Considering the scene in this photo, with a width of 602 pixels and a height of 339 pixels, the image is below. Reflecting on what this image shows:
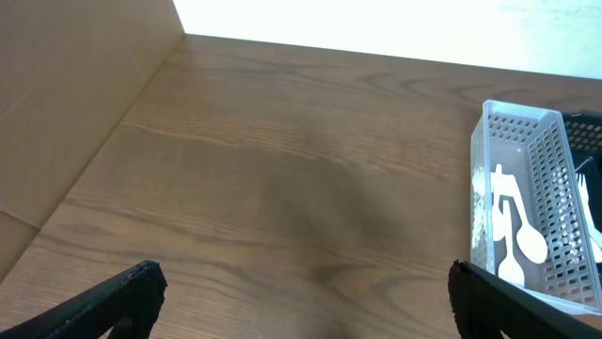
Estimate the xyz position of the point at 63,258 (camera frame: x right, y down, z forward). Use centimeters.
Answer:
(-40.5, 15.0, 51.0)

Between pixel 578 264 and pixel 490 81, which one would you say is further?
pixel 490 81

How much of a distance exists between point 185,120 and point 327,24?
404 millimetres

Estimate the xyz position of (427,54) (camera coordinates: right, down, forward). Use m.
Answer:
(0.301, -0.280, 0.737)

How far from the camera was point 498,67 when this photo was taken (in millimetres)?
722

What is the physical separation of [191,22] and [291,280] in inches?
28.54

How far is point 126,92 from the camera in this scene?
685 millimetres

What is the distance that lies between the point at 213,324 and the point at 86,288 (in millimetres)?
219

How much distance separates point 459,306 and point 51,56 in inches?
26.55

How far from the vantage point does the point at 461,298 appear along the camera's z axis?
0.088 m

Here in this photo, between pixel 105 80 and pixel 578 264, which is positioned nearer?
pixel 578 264

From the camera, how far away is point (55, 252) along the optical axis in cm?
51.5

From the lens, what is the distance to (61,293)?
479mm

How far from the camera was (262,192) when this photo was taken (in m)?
0.565

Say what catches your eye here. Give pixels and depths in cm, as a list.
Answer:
- brown panel [66, 104]: 55.1 cm

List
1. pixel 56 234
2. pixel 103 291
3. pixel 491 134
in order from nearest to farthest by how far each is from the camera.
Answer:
pixel 103 291
pixel 56 234
pixel 491 134

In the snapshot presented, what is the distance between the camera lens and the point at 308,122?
65.1 centimetres

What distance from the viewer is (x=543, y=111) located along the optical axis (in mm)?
526
